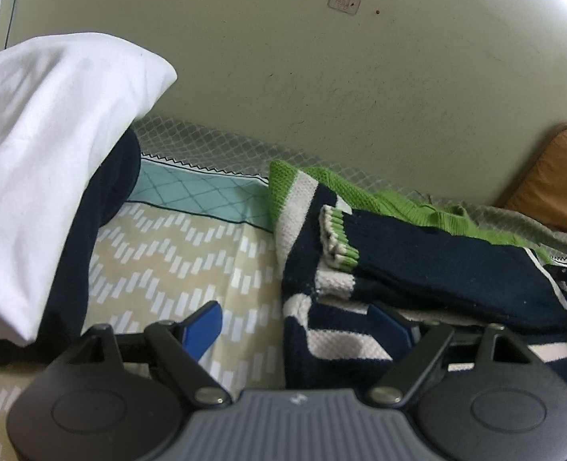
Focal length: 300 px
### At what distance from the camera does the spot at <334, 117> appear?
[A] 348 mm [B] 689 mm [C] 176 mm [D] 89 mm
A

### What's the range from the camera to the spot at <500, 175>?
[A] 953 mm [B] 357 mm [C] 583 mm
B

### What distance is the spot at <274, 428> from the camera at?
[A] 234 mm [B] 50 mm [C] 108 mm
B

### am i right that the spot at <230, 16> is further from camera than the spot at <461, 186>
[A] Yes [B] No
B

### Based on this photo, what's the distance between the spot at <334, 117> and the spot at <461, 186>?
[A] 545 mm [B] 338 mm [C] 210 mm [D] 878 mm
C

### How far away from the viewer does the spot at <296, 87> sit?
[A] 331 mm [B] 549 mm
A

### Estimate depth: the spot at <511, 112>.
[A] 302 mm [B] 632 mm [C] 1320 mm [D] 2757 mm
A

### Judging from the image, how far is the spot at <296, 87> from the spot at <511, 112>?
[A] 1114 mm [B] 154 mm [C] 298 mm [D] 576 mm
C

